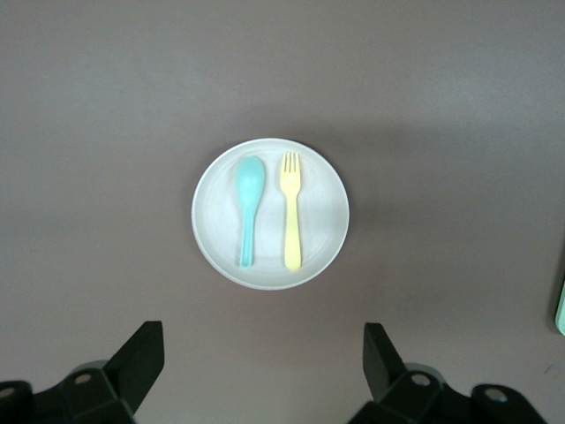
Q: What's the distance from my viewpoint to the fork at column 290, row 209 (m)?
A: about 0.446m
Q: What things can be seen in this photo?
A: A white plate holding a blue spoon and a yellow fork, two black gripper fingers, and part of a light green object at the right edge, all over a grey surface.
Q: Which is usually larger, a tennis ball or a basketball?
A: A basketball is usually much larger than a tennis ball.
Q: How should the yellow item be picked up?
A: Gently, by its handle
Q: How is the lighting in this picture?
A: The light is soft and fairly dim, with faint shadows and a slight sheen on the surface.
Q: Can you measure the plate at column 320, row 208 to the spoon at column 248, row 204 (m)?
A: about 0.095m
